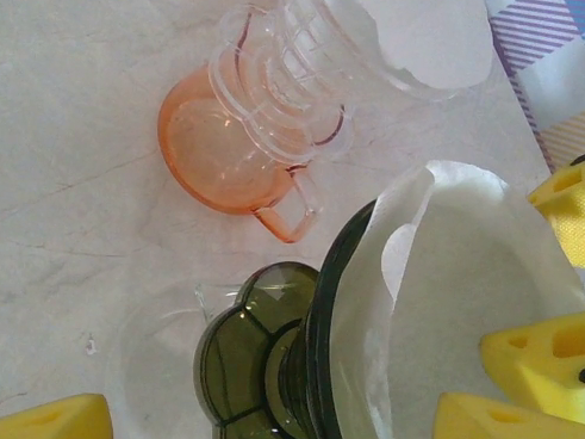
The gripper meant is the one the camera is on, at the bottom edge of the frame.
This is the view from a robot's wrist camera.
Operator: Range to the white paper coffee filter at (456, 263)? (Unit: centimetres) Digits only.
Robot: 14.5
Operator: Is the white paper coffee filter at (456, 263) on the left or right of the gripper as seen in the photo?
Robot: right
